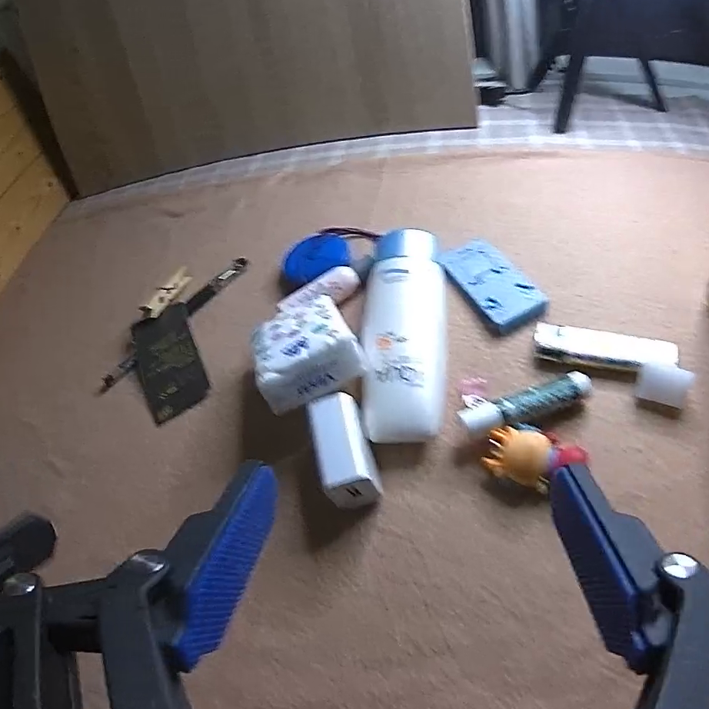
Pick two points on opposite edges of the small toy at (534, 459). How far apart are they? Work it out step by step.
Real size ≈ 2.7 cm
Endpoints: (525, 486), (543, 433)
Size in pixels = √((543 − 525)² + (486 − 433)²) = 56 px
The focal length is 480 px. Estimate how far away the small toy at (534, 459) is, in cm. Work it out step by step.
Depth = focal length × real size ÷ size in pixels = 480 × 2.7 ÷ 56 = 23.1 cm
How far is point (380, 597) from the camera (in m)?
0.201
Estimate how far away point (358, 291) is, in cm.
32.0
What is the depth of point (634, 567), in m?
0.070
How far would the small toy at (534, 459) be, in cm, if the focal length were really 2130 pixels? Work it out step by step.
Depth = focal length × real size ÷ size in pixels = 2130 × 2.7 ÷ 56 = 102.7 cm
